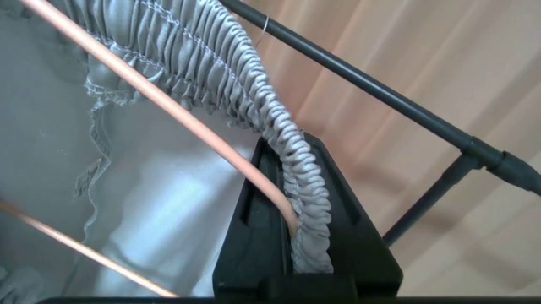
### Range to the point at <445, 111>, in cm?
47.7 cm.

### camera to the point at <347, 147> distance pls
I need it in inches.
22.4 in.

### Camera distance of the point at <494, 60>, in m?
0.422 m.

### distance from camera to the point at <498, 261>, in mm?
566 mm.

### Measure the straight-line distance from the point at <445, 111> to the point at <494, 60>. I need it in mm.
98 mm.

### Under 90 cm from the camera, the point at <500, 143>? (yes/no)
Yes.

